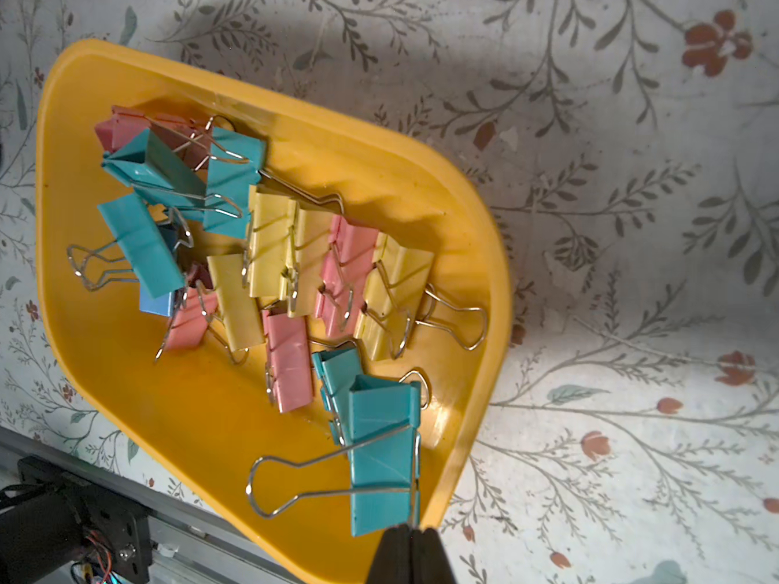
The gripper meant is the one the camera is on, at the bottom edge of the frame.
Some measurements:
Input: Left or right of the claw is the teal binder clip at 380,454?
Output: Relative to my fingers, the teal binder clip at 380,454 is on my left.
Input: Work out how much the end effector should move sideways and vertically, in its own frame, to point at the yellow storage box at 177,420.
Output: To line the gripper up with the yellow storage box at 177,420 in its own frame, it should move 12.8 cm left and 4.7 cm down.
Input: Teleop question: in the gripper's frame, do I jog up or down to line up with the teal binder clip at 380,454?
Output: To aim directly at the teal binder clip at 380,454, the end effector must shift, in its own frame, down.
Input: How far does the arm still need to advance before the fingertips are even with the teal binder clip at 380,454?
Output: The forward distance from the fingertips along the gripper's axis to the teal binder clip at 380,454 is 5.9 cm.
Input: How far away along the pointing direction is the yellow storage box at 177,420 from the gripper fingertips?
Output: In the pointing direction, the distance still to close between the jaws and the yellow storage box at 177,420 is 10.2 cm.
